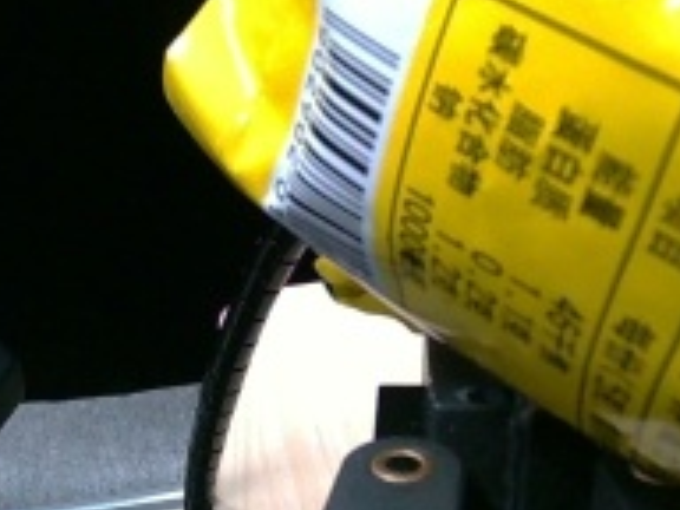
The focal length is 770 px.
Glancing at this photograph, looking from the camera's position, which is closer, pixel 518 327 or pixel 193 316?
pixel 518 327

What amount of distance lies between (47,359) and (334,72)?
3.653ft

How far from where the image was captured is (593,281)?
60 mm

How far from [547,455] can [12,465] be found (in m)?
1.400

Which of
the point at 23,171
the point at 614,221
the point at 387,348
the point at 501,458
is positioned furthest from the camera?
the point at 23,171

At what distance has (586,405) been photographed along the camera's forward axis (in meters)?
0.066

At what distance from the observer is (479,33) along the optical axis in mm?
62

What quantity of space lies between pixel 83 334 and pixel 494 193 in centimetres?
108.8

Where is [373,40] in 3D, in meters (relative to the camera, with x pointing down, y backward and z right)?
(-0.019, -0.069, 0.003)

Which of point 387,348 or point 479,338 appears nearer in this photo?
point 479,338

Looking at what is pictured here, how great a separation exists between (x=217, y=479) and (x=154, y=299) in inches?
31.65

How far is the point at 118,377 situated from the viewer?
1.127 metres

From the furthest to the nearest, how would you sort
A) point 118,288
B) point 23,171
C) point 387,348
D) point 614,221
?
point 118,288 > point 23,171 > point 387,348 > point 614,221

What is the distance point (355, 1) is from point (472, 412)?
44 mm

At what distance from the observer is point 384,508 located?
6.9cm

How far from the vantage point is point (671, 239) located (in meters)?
0.055

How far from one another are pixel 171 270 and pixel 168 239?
0.163ft

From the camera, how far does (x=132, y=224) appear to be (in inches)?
39.53

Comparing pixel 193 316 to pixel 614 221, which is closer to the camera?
pixel 614 221

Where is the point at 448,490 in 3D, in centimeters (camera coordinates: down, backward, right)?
(2.2, -7.1, 1.0)

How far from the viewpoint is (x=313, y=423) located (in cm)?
31.4

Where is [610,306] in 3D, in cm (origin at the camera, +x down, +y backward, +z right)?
(0.4, -6.0, 2.2)

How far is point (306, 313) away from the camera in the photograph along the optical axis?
39.1cm
